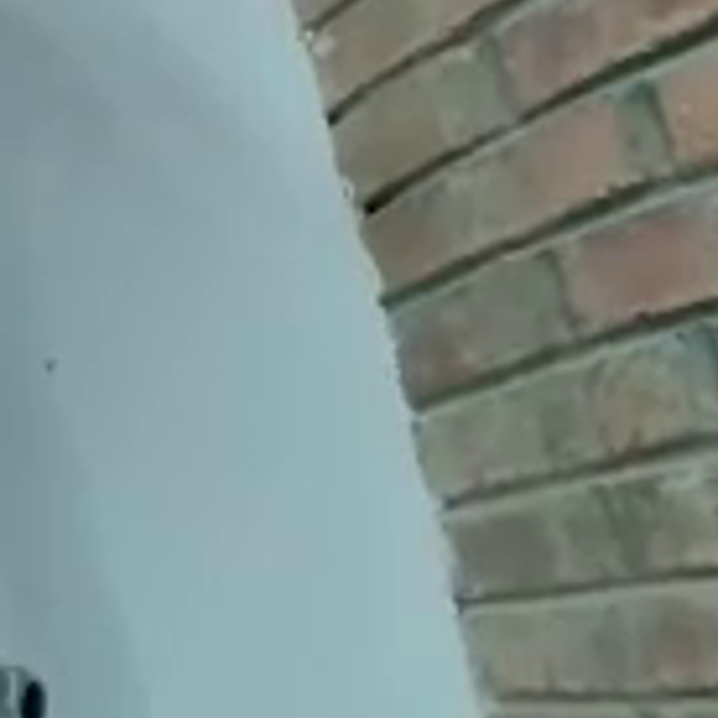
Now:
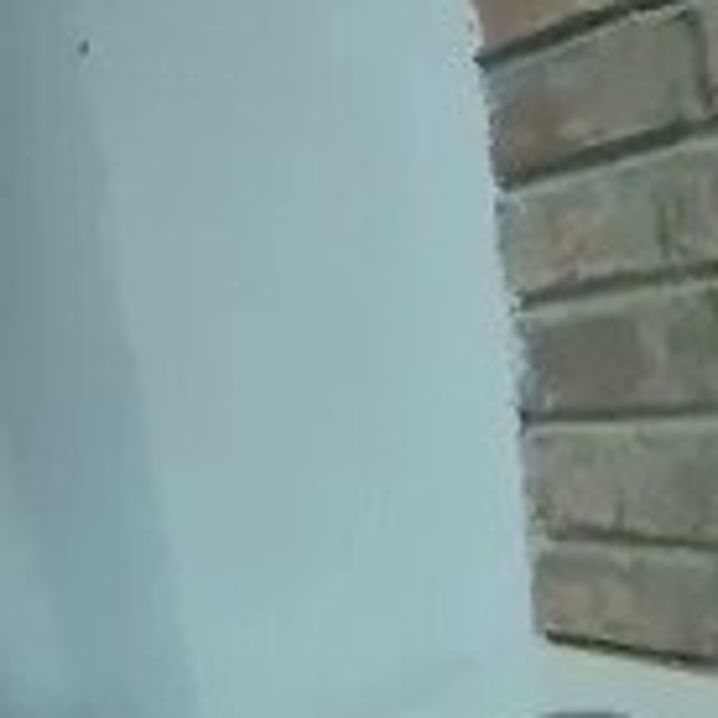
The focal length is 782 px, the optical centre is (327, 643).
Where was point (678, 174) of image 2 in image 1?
[556, 391]
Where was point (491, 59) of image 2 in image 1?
[391, 301]
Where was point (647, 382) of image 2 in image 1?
[557, 566]
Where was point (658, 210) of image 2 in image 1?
[543, 423]
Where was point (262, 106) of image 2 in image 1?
[202, 386]
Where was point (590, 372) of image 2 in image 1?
[508, 561]
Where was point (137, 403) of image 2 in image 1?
[130, 656]
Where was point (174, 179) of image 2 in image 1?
[137, 464]
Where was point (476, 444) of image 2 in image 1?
[419, 634]
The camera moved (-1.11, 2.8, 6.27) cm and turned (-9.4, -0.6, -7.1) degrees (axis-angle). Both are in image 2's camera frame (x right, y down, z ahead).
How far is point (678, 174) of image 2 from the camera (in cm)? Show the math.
Same point in image 1: (556, 391)
Lens distortion: too large to triangulate
Depth ≈ 28.7 cm
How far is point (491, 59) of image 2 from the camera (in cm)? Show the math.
Same point in image 1: (391, 301)
Lens distortion: too large to triangulate
Depth ≈ 32.7 cm
